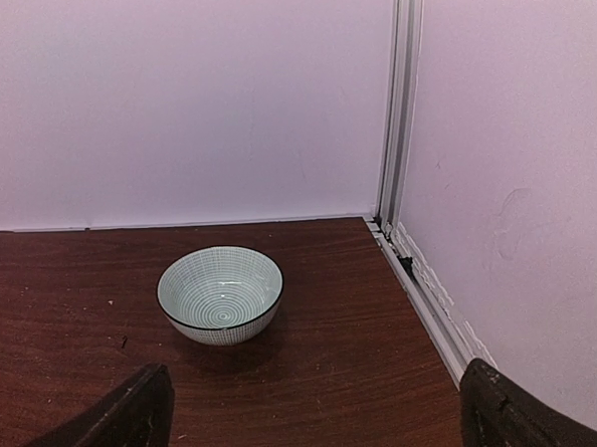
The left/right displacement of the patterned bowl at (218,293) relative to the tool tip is 8.9 cm left.
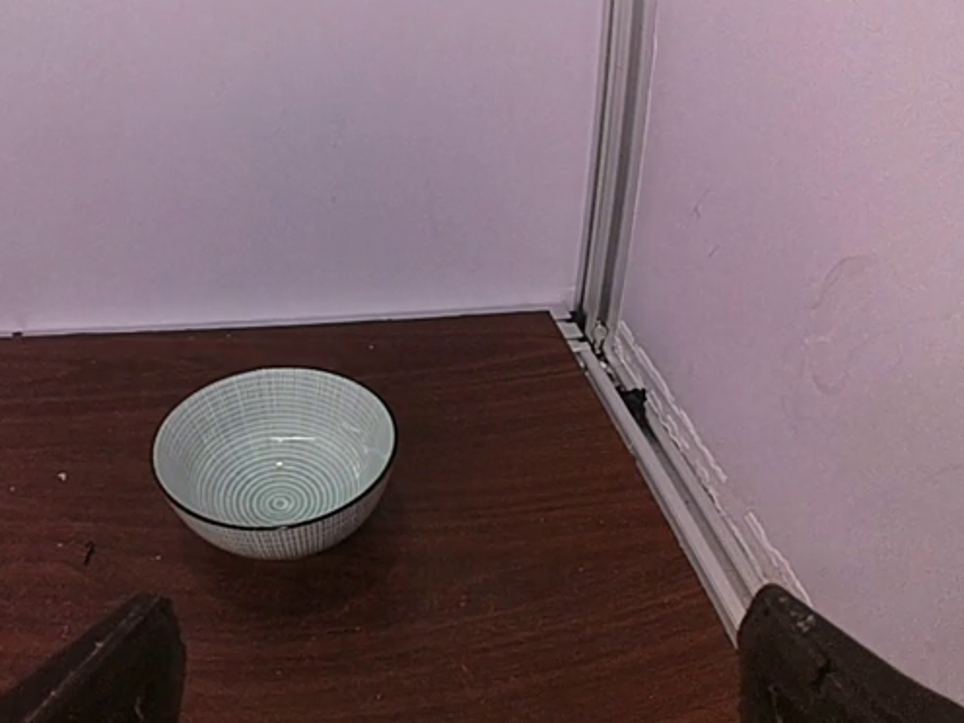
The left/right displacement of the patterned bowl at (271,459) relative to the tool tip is 8.9 cm left.
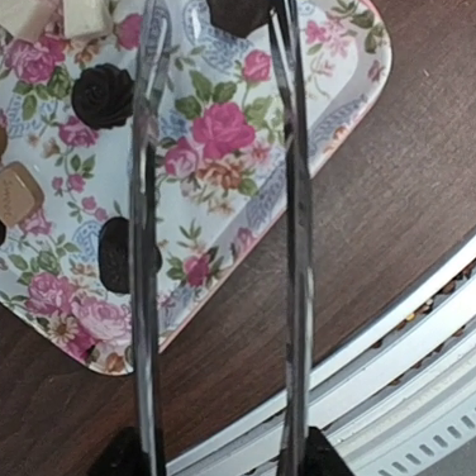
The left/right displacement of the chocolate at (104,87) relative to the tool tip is 4.6 cm left.
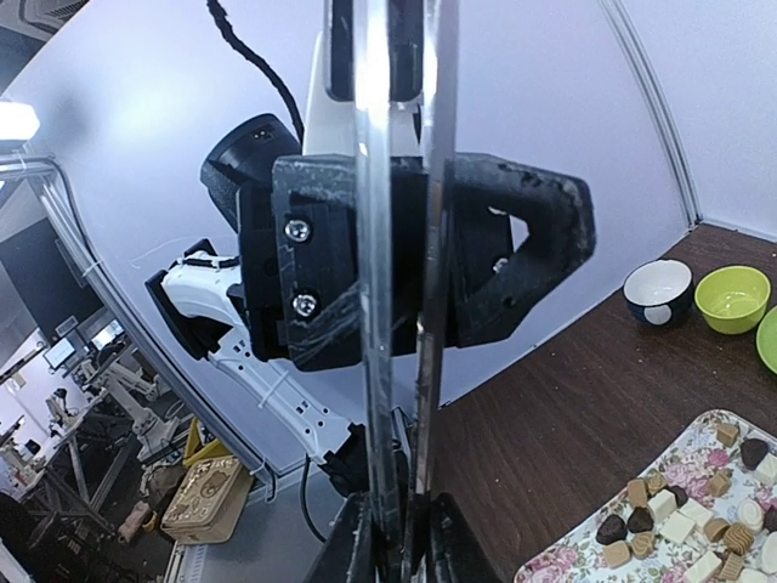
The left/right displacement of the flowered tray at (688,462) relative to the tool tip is 31.3 cm right.
